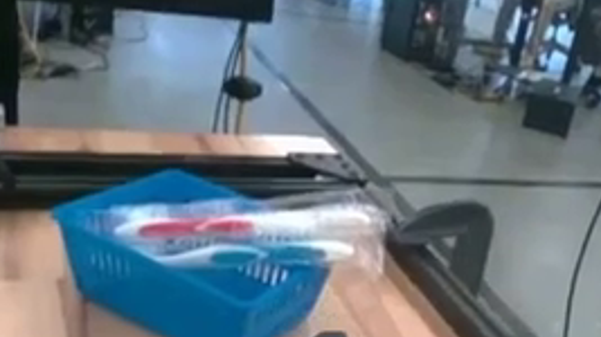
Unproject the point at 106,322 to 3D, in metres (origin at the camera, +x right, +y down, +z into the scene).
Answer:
(-0.117, 0.095, 0.453)

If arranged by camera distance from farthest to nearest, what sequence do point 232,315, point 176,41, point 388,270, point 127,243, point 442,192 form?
point 176,41 → point 442,192 → point 388,270 → point 127,243 → point 232,315

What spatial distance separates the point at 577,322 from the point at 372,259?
1.93m

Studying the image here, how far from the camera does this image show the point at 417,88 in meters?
4.52

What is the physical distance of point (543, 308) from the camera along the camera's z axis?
221.4cm

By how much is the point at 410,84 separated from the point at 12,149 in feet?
13.45

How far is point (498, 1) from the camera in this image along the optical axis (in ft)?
15.33

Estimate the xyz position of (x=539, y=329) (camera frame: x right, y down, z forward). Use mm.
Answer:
(715, 480, 2093)

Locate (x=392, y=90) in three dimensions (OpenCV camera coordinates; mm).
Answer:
(559, -452, 4360)

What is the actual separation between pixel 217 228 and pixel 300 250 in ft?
0.18

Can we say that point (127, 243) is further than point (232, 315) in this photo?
Yes

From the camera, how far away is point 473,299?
19.88 inches

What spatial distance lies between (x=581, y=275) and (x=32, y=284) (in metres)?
2.29

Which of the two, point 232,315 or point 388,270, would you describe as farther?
point 388,270

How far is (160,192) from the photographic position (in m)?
0.52

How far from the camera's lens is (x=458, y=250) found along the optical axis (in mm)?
597

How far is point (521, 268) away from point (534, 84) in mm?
2079

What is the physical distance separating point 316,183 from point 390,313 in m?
0.20

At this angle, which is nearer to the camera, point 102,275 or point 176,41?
point 102,275

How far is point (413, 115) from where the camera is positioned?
397.9 centimetres

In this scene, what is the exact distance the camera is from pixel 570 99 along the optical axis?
4030 mm

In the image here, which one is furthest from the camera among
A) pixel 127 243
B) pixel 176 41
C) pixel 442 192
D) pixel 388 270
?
pixel 176 41

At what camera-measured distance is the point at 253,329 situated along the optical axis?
0.41 meters
